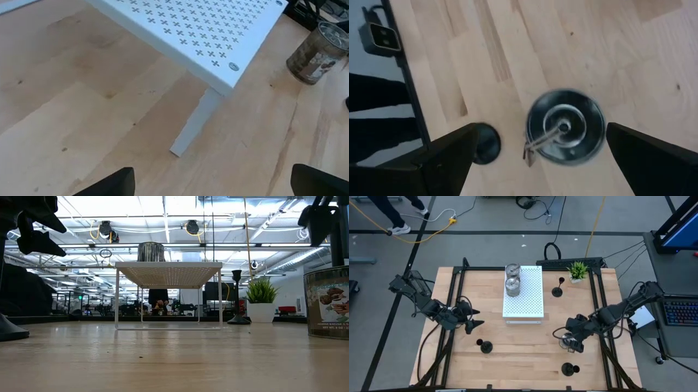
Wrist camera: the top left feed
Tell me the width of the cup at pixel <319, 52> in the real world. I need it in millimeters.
About 70 mm across.
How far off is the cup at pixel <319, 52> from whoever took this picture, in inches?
I'd say 17.5 in.
